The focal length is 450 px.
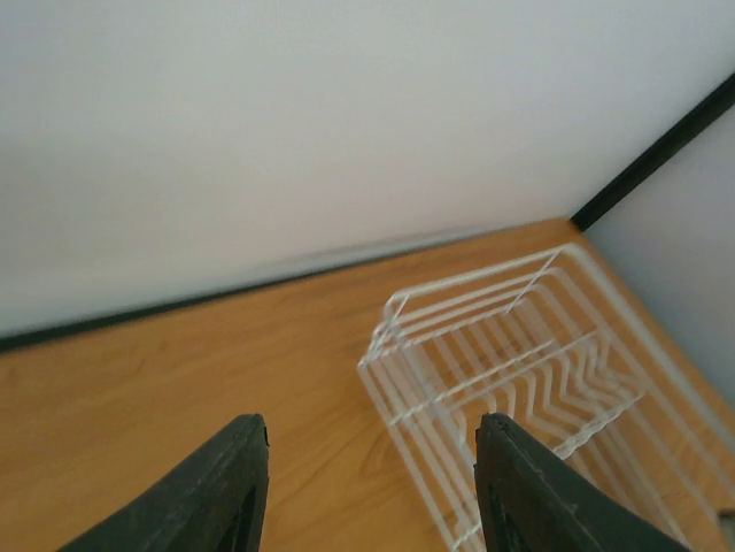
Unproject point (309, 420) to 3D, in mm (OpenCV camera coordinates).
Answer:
(-48, 126, 397)

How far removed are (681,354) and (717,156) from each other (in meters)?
0.31

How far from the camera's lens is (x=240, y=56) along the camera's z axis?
246mm

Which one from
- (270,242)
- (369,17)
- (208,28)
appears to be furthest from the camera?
(270,242)

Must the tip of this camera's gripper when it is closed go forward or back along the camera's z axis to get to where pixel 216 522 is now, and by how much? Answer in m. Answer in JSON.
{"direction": "back", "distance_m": 0.028}

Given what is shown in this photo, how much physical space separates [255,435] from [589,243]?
0.83m

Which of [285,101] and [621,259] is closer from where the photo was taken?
[285,101]

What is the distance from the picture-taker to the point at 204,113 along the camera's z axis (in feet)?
0.87

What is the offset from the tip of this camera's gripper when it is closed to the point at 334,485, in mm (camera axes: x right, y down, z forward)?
(-25, 139, 278)

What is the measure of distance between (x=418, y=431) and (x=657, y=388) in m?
0.41

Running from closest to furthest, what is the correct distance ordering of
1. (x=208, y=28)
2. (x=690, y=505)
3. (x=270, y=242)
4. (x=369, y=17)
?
(x=208, y=28), (x=369, y=17), (x=270, y=242), (x=690, y=505)

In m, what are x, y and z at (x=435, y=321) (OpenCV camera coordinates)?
(0.085, 0.052, 0.529)

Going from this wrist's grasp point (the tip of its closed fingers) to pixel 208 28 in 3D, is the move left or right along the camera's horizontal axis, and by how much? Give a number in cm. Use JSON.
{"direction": "left", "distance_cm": 7.9}

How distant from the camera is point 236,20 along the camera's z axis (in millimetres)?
227

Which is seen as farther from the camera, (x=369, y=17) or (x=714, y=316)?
(x=714, y=316)

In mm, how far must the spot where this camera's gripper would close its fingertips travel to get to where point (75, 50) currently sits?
222

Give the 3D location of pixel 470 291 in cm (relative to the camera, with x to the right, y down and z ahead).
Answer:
(13.9, 1.9, 58.7)

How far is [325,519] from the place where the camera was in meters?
0.36

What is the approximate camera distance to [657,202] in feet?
2.46

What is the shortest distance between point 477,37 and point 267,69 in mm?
157

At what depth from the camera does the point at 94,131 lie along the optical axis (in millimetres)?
242

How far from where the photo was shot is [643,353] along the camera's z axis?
66.7 cm

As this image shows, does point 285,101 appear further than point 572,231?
No

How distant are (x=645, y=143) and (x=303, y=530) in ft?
2.35

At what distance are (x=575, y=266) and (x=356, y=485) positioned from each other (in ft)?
1.76

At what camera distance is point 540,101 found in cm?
43.3

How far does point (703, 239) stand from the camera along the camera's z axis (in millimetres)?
708
